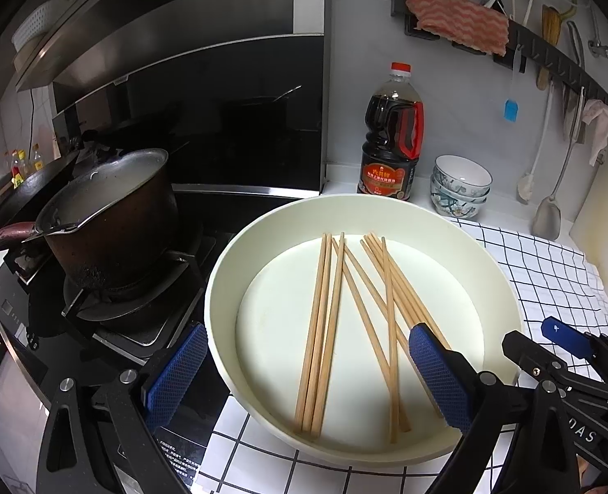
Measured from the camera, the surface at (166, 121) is 419 mm away.
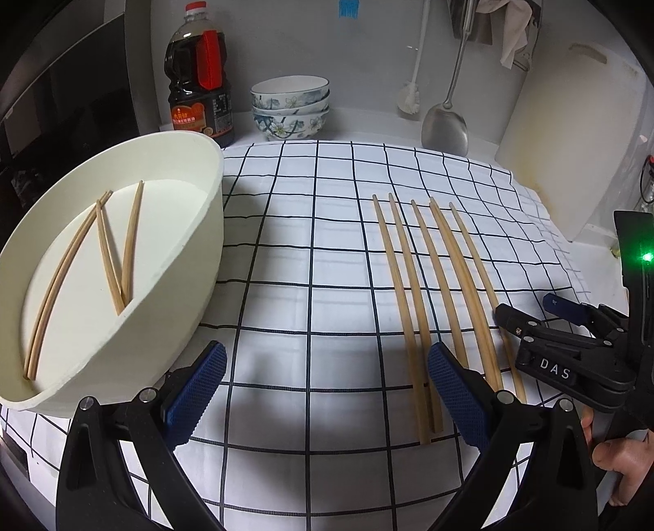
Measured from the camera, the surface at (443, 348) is 100 mm away.
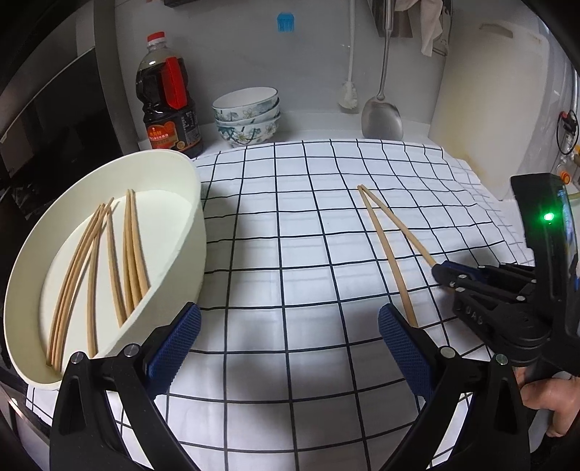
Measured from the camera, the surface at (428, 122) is 439 mm away.
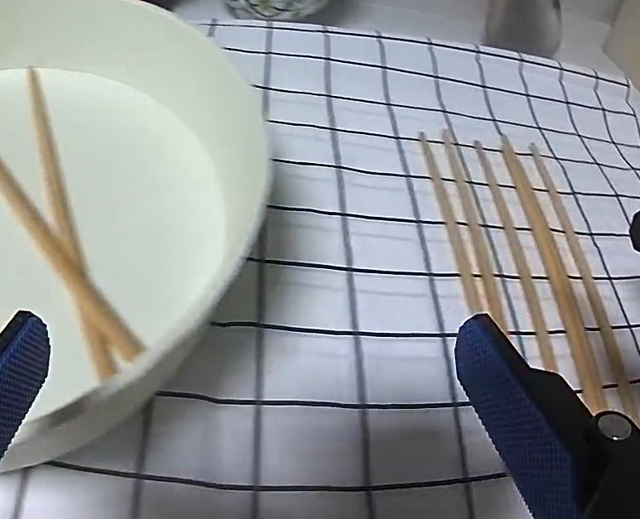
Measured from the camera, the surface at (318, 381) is 229 mm away.
